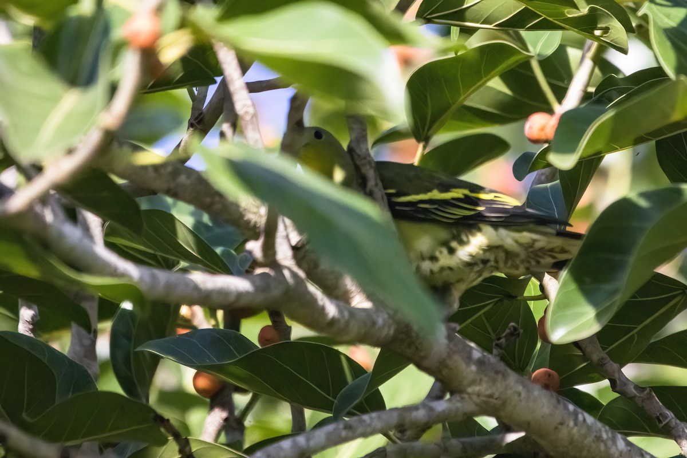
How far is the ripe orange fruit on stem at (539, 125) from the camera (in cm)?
713.5
